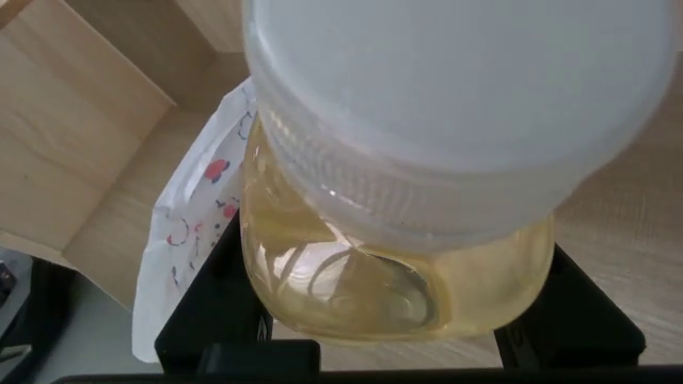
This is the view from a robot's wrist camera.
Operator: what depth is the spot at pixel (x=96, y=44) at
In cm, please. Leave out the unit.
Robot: 54.5
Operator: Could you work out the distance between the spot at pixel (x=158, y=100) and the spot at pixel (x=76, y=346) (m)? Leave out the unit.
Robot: 1.145
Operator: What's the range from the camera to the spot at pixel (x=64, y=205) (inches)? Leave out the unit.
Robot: 22.1
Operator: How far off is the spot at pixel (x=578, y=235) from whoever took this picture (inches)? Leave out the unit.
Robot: 11.6
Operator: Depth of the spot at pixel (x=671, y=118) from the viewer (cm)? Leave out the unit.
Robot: 31.8
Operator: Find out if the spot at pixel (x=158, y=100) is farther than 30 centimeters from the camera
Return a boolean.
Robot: true
